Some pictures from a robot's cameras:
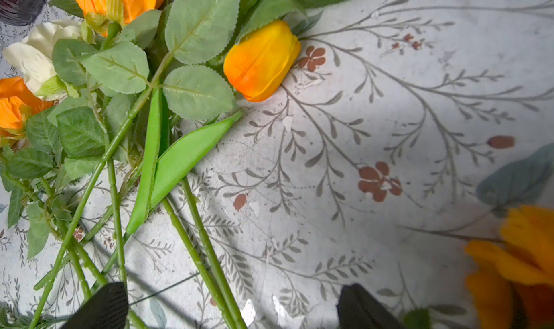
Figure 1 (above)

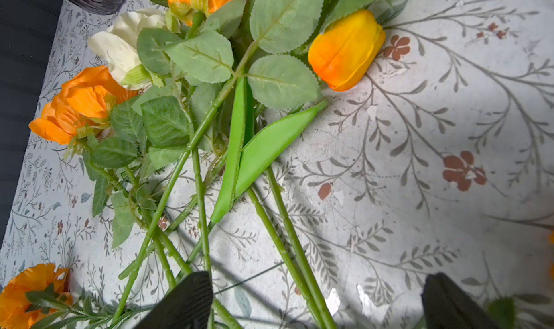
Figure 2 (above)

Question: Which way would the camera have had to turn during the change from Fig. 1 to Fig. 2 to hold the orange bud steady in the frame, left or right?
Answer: right

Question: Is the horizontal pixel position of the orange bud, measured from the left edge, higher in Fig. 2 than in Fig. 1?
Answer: yes

